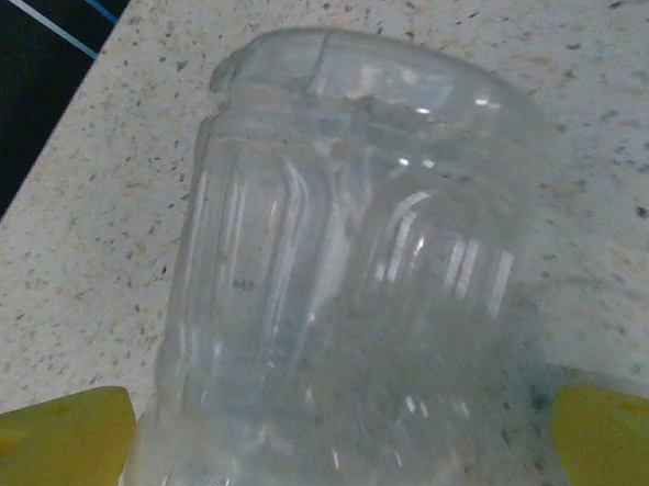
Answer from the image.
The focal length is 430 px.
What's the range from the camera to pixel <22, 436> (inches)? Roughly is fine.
3
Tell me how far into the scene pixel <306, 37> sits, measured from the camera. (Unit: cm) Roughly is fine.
15
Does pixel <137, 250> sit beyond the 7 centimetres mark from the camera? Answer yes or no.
Yes
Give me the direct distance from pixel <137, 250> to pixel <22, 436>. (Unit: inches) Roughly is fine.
4
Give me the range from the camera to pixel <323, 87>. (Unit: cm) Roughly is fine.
14
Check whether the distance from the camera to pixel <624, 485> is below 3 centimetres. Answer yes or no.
No
